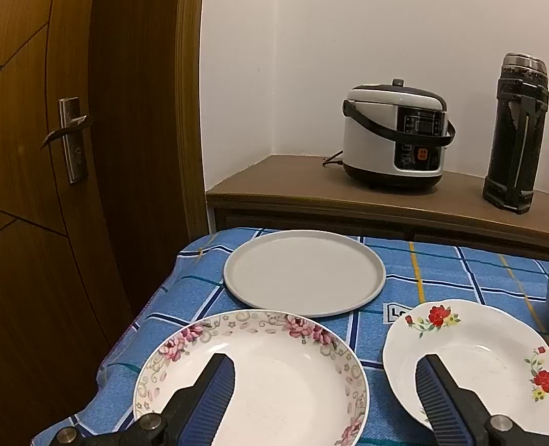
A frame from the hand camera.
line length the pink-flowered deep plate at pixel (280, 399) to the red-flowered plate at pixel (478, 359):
7.3 inches.
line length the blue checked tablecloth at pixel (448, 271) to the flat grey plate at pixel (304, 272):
7.7 inches.
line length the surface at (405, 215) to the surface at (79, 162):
22.8 inches.
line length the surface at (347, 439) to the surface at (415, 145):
19.2 inches.
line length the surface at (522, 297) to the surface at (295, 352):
12.1 inches.
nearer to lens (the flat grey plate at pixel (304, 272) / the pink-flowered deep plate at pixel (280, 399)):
The pink-flowered deep plate.
